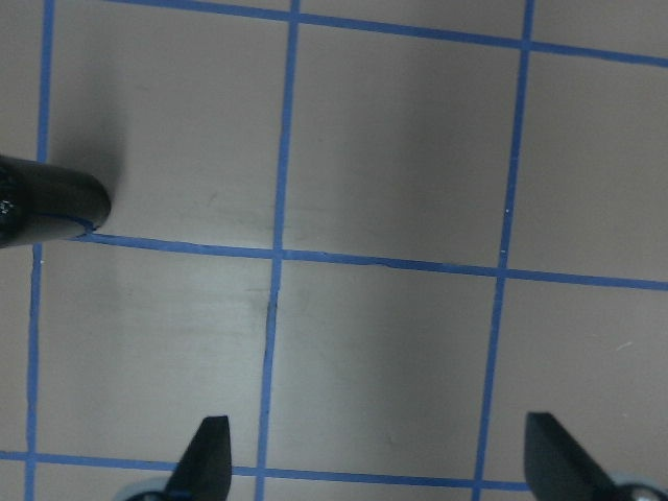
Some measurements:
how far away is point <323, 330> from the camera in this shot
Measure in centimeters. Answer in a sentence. In this image, the depth of point <323, 330> is roughly 51.5 centimeters.
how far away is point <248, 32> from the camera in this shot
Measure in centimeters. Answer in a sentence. In this image, the depth of point <248, 32> is roughly 48.4 centimeters.
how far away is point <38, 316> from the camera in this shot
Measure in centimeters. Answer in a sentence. In this image, the depth of point <38, 316> is roughly 49.5 centimeters.
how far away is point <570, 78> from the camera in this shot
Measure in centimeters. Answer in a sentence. In this image, the depth of point <570, 78> is roughly 50.8 centimeters.
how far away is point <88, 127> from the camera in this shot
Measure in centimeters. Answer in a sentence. In this image, the depth of point <88, 127> is roughly 48.3 centimeters.
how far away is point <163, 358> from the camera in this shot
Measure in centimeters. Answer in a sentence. In this image, the depth of point <163, 358> is roughly 50.7 centimeters.
